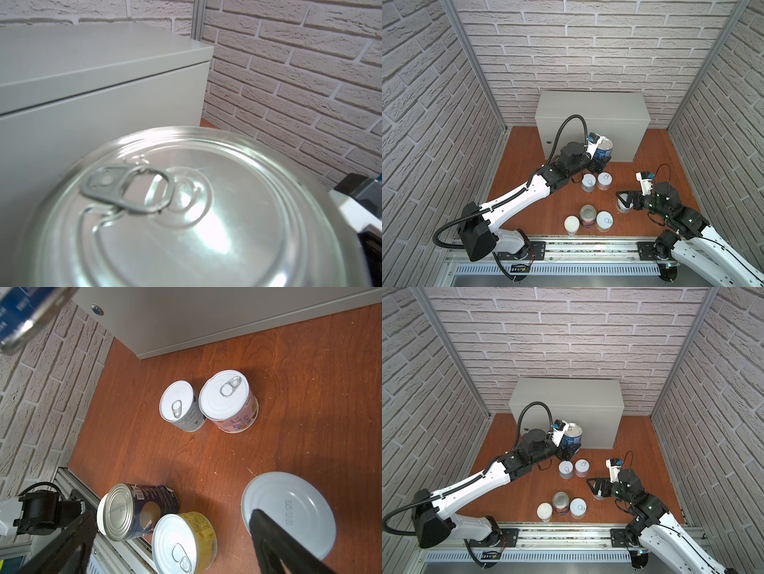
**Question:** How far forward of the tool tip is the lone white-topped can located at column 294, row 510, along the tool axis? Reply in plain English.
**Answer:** Estimated 0.040m.

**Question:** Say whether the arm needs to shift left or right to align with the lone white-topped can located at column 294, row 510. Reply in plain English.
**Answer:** Right, I think.

